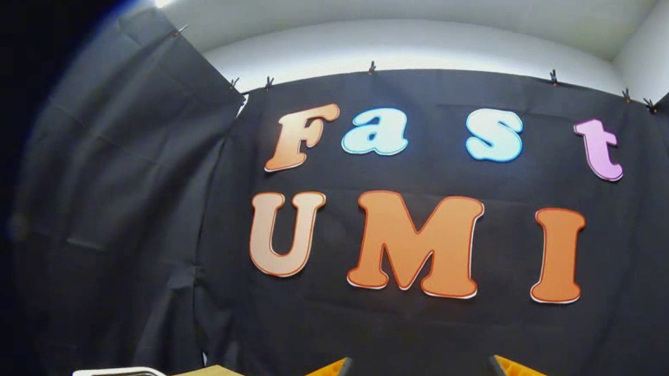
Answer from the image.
which is nearer, pixel (584,271) or pixel (539,63)
A) pixel (584,271)
B) pixel (539,63)
Answer: A
which is nearer, pixel (532,368) or pixel (527,207)
A) pixel (527,207)
B) pixel (532,368)
Answer: B
distance pixel (539,63) and pixel (339,323)
A) 169.5 centimeters
B) 80.5 centimeters
Answer: A
